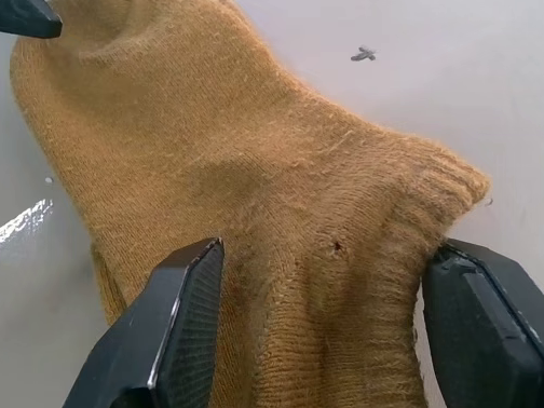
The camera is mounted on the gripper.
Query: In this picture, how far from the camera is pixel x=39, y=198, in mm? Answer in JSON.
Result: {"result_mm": 140}
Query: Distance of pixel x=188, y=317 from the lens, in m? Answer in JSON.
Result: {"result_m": 0.070}
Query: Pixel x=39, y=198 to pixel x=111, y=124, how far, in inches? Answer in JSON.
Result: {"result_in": 1.4}
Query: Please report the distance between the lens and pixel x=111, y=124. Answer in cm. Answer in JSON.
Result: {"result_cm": 13.5}
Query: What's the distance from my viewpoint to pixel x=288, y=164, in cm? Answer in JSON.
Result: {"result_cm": 11.0}
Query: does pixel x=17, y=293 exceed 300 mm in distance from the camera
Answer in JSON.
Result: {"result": false}
